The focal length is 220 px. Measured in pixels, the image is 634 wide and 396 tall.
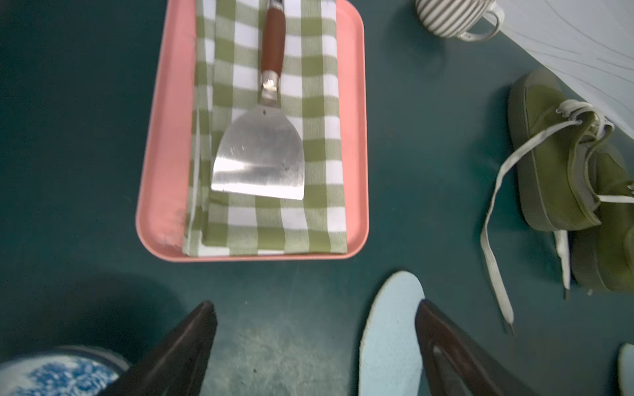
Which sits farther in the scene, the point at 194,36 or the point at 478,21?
the point at 478,21

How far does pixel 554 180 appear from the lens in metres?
0.318

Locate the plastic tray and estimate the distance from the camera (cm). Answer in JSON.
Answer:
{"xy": [164, 137], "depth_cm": 20.5}

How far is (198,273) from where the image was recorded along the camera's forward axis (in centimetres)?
19.9

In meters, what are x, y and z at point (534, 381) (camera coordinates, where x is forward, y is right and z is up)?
(0.305, 0.303, -0.245)

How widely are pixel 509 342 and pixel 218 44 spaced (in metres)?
0.499

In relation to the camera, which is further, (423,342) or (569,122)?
(569,122)

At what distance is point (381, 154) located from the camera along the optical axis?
285mm

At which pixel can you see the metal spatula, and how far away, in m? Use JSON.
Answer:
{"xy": [261, 157], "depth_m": 0.210}

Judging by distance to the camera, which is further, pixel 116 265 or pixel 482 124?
pixel 482 124

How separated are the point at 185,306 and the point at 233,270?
46mm

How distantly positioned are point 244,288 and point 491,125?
1.426ft

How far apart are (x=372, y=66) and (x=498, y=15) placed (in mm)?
185

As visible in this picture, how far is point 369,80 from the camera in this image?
29.7 cm

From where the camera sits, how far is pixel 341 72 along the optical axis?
28.0cm

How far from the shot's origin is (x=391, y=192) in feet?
0.921

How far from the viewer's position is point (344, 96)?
0.276 metres

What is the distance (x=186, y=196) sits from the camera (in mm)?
203

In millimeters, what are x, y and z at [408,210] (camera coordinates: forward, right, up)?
(285, 122, -22)
